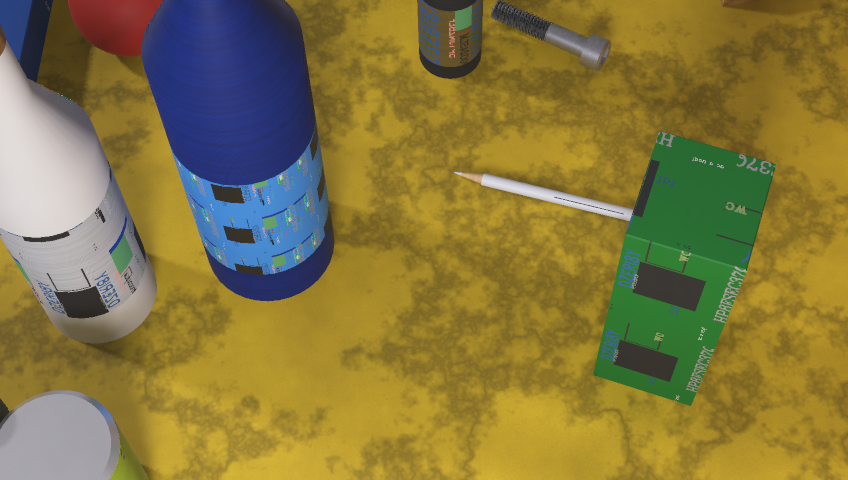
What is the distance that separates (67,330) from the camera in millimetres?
925

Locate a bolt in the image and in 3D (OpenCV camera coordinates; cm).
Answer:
(555, 34), at (9.6, -15.0, 102.5)

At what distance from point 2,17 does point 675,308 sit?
53.6cm

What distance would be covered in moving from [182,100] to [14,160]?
97 millimetres

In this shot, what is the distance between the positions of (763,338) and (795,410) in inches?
2.08

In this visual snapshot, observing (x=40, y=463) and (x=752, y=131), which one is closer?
(x=40, y=463)

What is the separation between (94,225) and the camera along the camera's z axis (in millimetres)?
820

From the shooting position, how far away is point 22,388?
922 mm

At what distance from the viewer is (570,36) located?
102.2 centimetres

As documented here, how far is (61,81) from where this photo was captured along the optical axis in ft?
3.398

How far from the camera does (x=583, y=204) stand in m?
0.970

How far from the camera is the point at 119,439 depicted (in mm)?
792

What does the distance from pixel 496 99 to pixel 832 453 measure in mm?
341

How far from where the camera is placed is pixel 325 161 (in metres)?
0.999

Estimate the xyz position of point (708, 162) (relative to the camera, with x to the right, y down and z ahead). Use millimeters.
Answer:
(155, -42, 767)

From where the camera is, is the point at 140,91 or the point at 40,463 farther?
the point at 140,91

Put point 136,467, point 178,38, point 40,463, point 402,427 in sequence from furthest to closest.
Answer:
point 402,427
point 136,467
point 40,463
point 178,38

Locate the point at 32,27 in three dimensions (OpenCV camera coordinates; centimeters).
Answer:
(-28.5, -15.5, 102.2)
